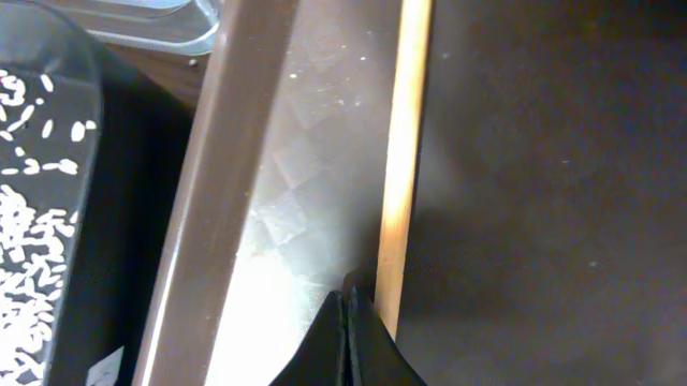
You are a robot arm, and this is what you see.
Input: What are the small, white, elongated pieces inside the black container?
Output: Grains resembling rice
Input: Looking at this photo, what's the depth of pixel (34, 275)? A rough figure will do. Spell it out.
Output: Five inches.
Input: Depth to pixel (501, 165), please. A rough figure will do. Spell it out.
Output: Four inches.
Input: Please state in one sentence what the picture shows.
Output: The picture shows a close view of a thin wooden stick on a dark tray, with a black container of white grains to the left and the dark tips of a gripper at the bottom.
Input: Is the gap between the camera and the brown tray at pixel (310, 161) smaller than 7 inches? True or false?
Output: True.
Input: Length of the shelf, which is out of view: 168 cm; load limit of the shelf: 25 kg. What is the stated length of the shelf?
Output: 168 cm
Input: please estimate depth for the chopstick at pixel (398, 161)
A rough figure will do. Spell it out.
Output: Four inches.
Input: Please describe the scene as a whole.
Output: A dark brown tray with a raised rim fills most of the view, and a slender, light-coloured wooden stick extends across it from the top edge towards a black gripper at the bottom. To the left is a black container holding scattered white grains, and part of a clear plastic container is visible at the upper left. Bright light reflects from the surface of the tray.
